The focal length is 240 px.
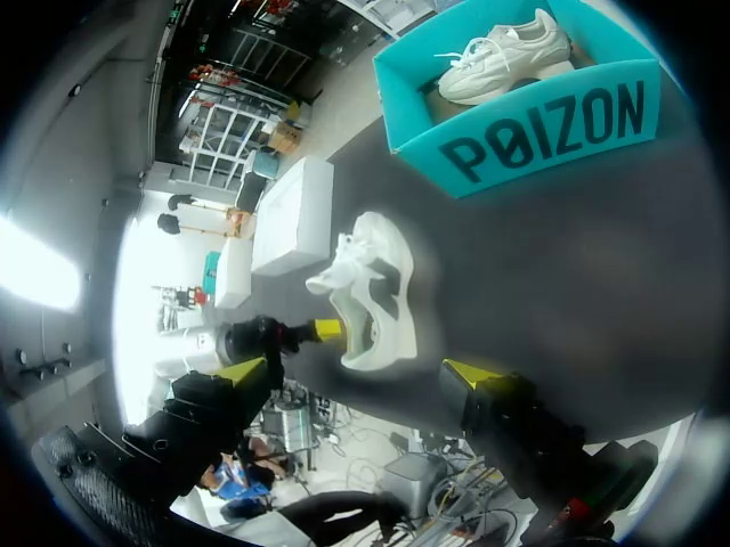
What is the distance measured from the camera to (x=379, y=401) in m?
0.432

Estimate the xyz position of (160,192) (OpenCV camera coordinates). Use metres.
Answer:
(-3.877, -1.629, 3.335)

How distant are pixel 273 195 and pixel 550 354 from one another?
33.30 inches

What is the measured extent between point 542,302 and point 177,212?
519.3 cm

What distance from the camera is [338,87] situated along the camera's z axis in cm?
240.4

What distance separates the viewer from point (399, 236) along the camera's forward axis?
0.431m

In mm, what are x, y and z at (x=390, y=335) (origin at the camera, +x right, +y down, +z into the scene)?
(51, 95, 365)

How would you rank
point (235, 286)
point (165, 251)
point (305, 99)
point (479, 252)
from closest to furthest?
point (479, 252)
point (235, 286)
point (305, 99)
point (165, 251)

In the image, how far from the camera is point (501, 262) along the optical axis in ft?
0.971

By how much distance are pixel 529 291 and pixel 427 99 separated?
432mm

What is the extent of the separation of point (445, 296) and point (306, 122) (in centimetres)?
338.5

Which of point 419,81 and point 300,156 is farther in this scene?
point 300,156

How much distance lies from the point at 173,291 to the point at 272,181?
1102 millimetres

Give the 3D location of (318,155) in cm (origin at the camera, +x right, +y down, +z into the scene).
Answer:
(-43.1, -132.1, 241.1)

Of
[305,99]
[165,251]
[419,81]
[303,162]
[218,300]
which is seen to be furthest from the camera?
[165,251]

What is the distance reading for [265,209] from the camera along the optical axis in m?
0.800

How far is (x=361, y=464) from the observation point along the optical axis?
1.409 meters

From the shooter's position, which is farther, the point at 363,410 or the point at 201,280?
the point at 201,280

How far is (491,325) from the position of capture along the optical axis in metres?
0.297

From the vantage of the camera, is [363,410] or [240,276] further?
[240,276]

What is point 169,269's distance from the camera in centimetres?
341.6

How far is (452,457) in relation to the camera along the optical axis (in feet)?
2.738

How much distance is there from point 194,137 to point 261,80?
4.837 feet
